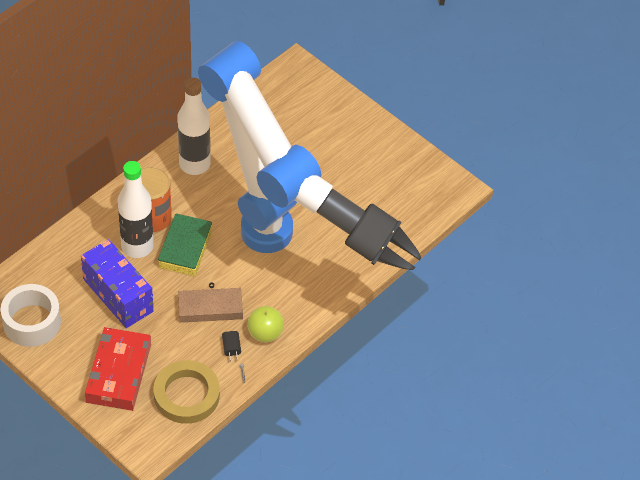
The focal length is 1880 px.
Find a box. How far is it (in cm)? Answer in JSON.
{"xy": [117, 283], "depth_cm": 334.0}
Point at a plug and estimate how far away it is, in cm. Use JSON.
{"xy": [231, 343], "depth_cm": 334.1}
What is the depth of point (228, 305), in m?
3.39
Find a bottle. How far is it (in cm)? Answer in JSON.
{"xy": [135, 214], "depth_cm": 336.1}
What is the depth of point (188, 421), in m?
3.26
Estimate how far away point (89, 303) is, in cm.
340.6
